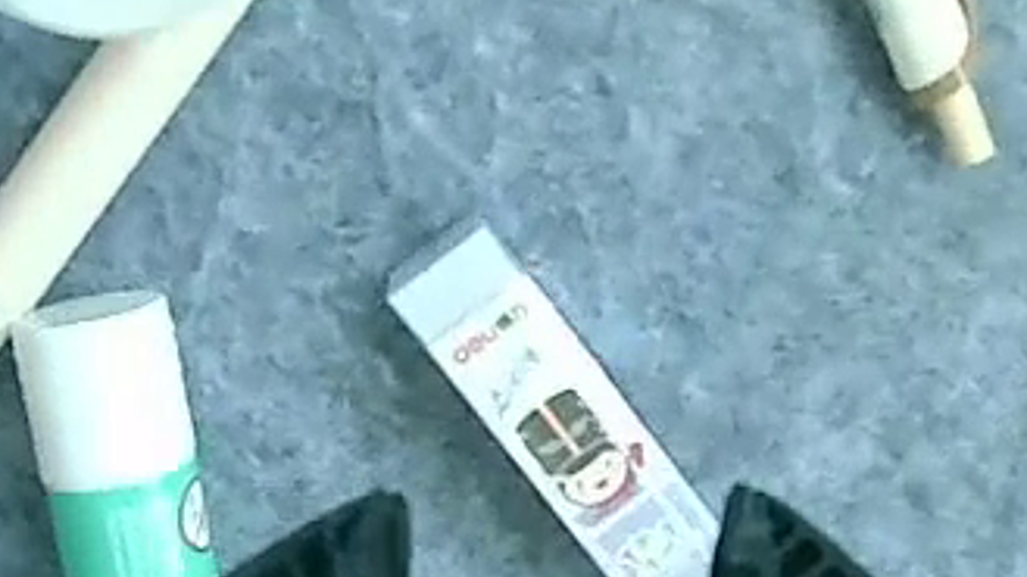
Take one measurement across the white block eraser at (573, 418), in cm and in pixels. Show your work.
Physical span ≈ 1.7 cm
Edges: (516, 463), (617, 385)
Apparent span = √((617 − 516)² + (463 − 385)²) = 128 px
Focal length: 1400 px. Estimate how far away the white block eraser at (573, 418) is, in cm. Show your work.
Distance = focal length × physical span / apparent span = 1400 × 1.7 / 128 = 18.6 cm
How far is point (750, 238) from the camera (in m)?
0.196
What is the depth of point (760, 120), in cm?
19.3
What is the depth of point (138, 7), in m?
0.171
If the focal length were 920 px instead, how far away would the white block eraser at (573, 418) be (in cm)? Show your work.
Distance = focal length × physical span / apparent span = 920 × 1.7 / 128 = 12.2 cm
